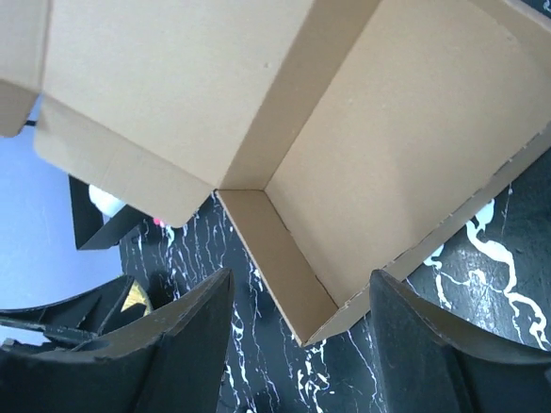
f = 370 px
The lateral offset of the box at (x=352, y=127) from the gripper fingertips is 4.4 centimeters to the right.
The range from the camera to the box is 32.3 centimeters.
